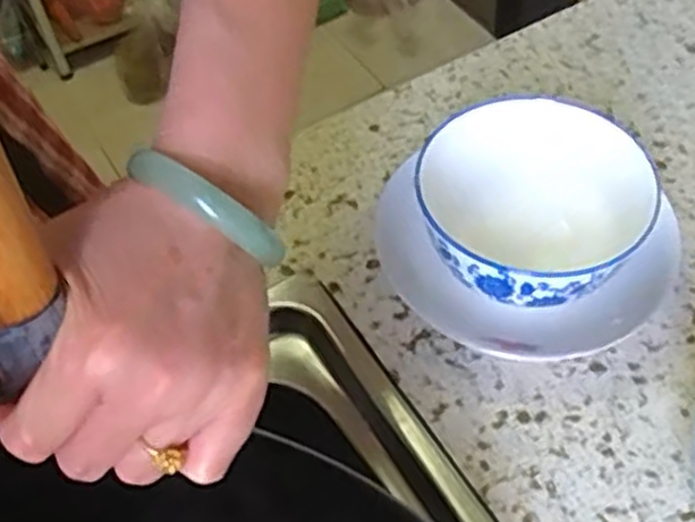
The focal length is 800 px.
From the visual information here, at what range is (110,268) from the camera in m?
0.262

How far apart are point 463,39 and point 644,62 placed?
131.9 centimetres

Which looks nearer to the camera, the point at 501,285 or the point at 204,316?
the point at 204,316

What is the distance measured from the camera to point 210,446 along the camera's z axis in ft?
0.906

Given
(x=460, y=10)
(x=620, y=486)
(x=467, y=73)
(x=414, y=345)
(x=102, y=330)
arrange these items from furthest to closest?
1. (x=460, y=10)
2. (x=467, y=73)
3. (x=414, y=345)
4. (x=620, y=486)
5. (x=102, y=330)

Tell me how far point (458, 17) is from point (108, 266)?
5.651ft

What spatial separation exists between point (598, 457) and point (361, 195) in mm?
220

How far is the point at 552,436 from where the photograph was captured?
41.5cm

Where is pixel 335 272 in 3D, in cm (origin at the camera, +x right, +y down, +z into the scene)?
(-0.8, 0.7, 48.7)

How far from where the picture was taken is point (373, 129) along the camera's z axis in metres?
0.559

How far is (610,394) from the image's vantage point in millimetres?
428

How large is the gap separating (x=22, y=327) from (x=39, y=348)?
0.012 metres

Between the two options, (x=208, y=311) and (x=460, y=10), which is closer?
(x=208, y=311)

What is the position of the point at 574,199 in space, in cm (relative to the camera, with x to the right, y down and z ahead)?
(13.4, -3.6, 46.9)

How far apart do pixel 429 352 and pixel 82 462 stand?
22.4cm

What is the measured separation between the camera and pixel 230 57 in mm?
293

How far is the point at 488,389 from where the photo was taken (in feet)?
1.421

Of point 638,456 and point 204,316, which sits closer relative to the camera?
point 204,316

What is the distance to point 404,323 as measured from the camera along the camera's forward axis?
0.461 metres

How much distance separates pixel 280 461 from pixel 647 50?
0.406m

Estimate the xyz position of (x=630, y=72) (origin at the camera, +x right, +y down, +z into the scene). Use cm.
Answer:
(20.6, -13.7, 57.6)

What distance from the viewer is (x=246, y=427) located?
27.9cm

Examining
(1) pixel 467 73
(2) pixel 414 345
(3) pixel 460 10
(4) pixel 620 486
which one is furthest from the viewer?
(3) pixel 460 10
